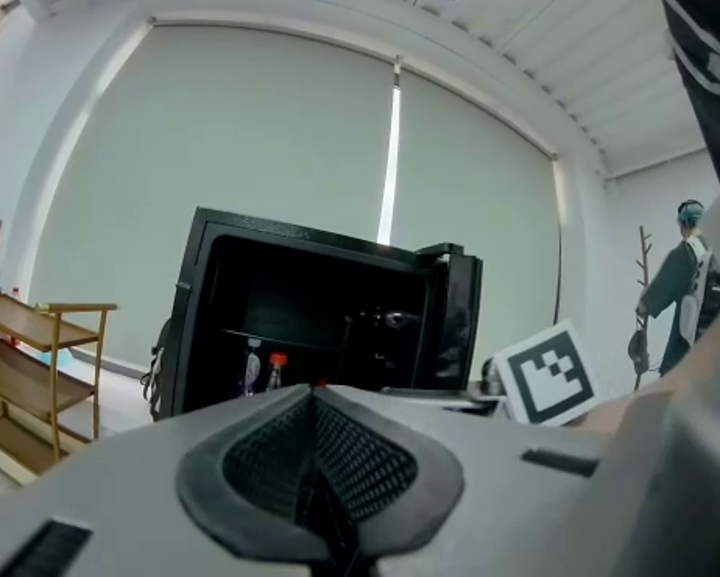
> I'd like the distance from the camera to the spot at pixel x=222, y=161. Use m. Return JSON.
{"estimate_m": 0.897}
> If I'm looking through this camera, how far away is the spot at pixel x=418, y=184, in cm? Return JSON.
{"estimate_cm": 131.0}
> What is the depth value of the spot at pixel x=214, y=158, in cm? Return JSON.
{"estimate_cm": 88.2}
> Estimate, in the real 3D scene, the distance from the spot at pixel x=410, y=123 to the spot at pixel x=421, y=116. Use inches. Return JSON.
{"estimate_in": 5.7}
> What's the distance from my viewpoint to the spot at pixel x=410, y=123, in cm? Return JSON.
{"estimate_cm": 132.2}
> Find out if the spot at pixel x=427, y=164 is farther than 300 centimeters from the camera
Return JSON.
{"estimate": false}
